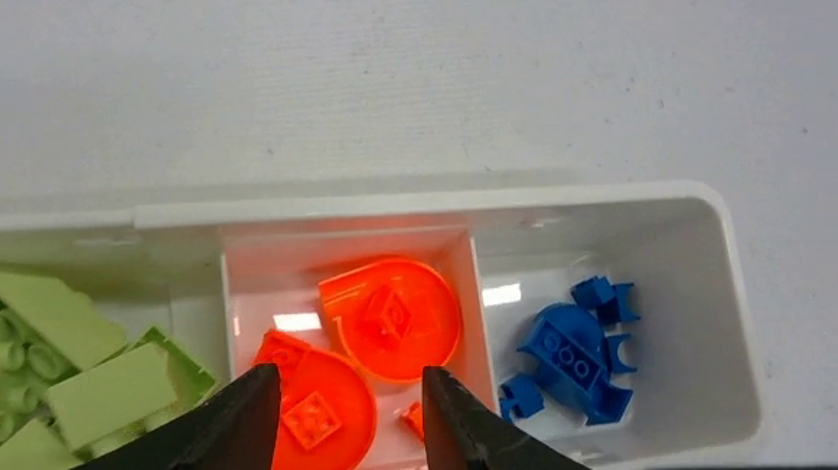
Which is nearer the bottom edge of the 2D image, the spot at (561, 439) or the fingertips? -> the spot at (561, 439)
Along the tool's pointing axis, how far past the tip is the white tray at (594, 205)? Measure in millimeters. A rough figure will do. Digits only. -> 69
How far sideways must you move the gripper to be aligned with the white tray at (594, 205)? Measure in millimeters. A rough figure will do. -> right: 80
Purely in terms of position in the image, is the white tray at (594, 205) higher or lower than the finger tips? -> higher
